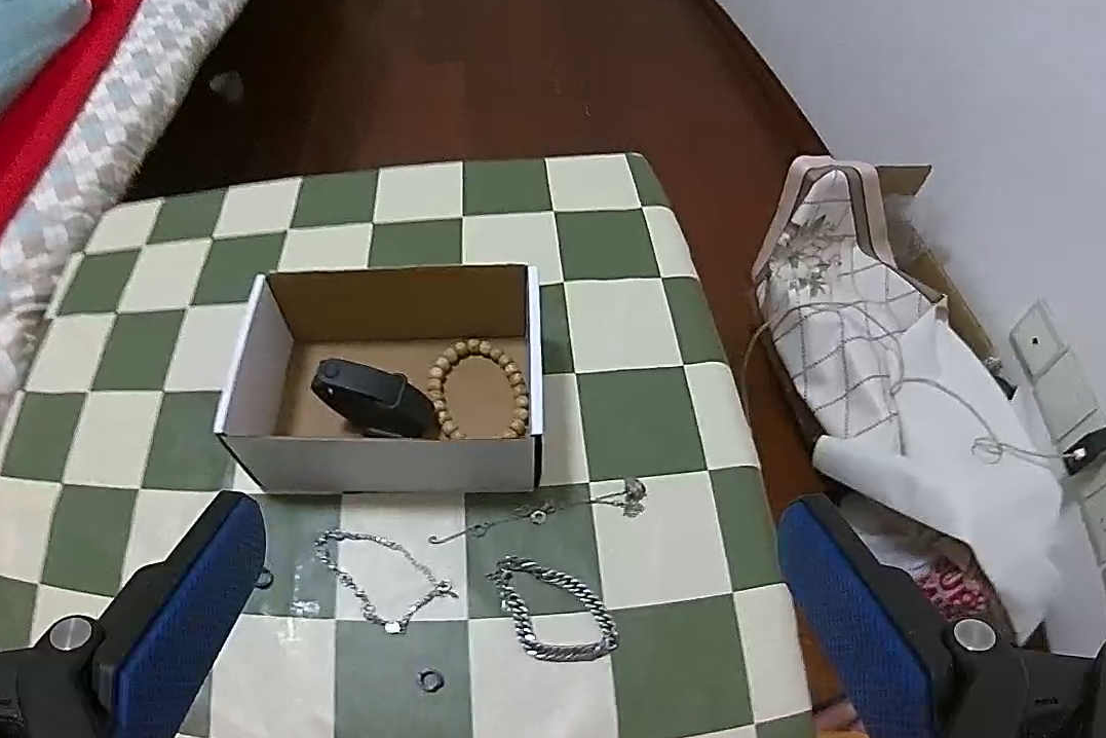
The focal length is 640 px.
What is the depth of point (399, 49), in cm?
162.7
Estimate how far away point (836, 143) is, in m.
1.162
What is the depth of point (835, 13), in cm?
106.1
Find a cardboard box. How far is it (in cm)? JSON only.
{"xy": [379, 318], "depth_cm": 42.7}
